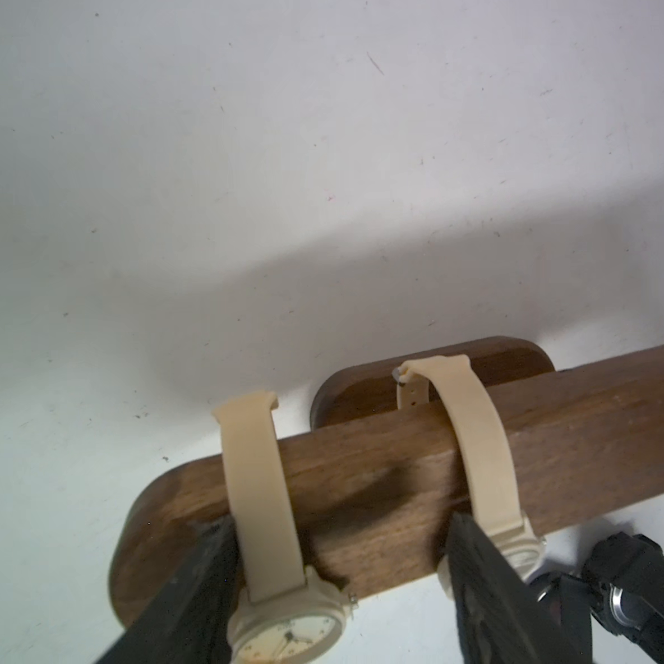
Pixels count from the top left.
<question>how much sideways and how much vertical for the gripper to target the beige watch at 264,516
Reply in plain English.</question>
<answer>Correction is 19 mm to the left and 11 mm up.</answer>
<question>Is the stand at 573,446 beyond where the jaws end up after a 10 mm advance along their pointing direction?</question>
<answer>yes</answer>
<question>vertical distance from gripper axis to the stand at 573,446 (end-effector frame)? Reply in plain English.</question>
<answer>Around 6 mm up, I think.</answer>
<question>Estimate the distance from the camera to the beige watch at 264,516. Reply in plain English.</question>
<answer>Its depth is about 87 mm.</answer>
